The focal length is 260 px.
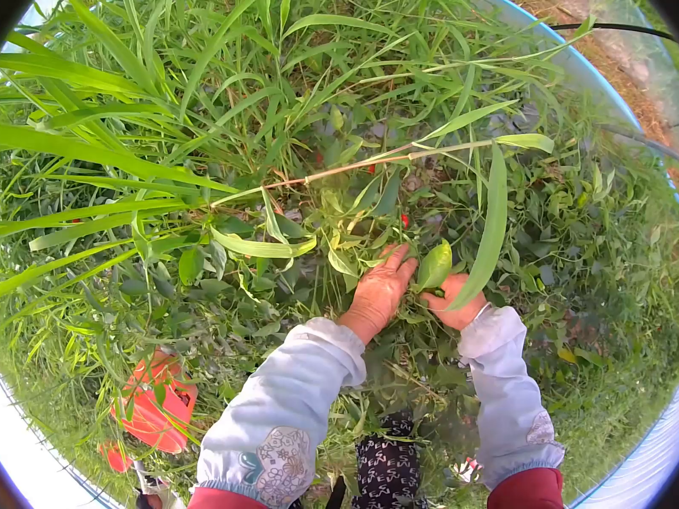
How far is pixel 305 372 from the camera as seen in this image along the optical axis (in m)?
0.285

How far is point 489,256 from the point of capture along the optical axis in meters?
0.126

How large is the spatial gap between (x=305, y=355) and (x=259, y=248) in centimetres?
16.4

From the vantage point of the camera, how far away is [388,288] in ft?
1.229

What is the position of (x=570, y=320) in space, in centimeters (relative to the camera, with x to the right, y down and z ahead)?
(98.4, 28.4, 75.6)

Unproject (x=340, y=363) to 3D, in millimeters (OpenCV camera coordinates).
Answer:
(2, 137, 308)

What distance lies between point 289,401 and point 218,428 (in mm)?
84

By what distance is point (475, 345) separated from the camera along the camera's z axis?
291mm

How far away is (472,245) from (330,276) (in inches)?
12.58

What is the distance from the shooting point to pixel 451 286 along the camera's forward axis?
338mm

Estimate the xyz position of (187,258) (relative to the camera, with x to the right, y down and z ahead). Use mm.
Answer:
(-165, 5, 248)

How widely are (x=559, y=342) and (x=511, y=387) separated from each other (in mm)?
344

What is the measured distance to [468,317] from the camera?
0.313 m

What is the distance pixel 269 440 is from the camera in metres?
0.185

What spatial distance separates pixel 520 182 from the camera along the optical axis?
0.456 metres

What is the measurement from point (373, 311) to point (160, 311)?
1.201 feet

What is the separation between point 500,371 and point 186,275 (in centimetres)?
38.7

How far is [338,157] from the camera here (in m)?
0.358
